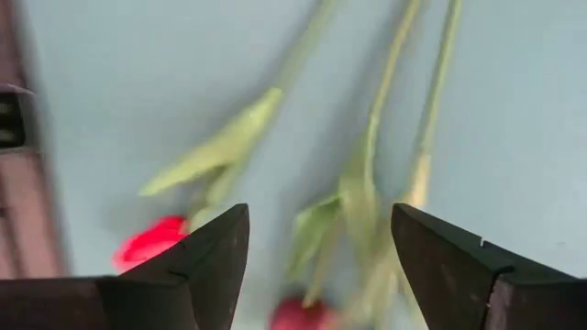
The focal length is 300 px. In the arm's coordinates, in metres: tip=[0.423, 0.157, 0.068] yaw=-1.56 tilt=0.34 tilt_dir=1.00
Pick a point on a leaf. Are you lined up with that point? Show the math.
Leaf: at (316, 218)
Going straight down, the gripper lands at: (348, 183)
Error right in the image ≈ -0.017 m
Error up in the image ≈ -0.024 m
Image right, in the arm's axes = (cos(yaw), sin(yaw)) = (cos(-1.56), sin(-1.56)) = (0.011, -1.000)
Image up, in the arm's axes = (-sin(yaw), cos(yaw)) = (1.000, 0.011)
Move = error right · image right + error up · image up = -0.017 · (0.011, -1.000) + (-0.024) · (1.000, 0.011) = (-0.024, 0.017) m
New position = tip + move = (0.423, 0.157) + (-0.024, 0.017) = (0.399, 0.174) m
Length of the move = √((-0.024)² + 0.017²) = 0.029 m
Lined up (within 0.02 m)? 0.029 ≥ 0.02, so no
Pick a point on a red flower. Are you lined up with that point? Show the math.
Red flower: at (160, 237)
Going straight down, the gripper lands at: (348, 183)
Error right in the image ≈ -0.110 m
Error up in the image ≈ -0.038 m
Image right, in the arm's axes = (cos(yaw), sin(yaw)) = (cos(-1.56), sin(-1.56)) = (0.011, -1.000)
Image up, in the arm's axes = (-sin(yaw), cos(yaw)) = (1.000, 0.011)
Move = error right · image right + error up · image up = -0.110 · (0.011, -1.000) + (-0.038) · (1.000, 0.011) = (-0.039, 0.110) m
New position = tip + move = (0.423, 0.157) + (-0.039, 0.110) = (0.384, 0.267) m
Length of the move = √((-0.039)² + 0.110²) = 0.117 m
Lined up (within 0.02 m)? 0.117 ≥ 0.02, so no
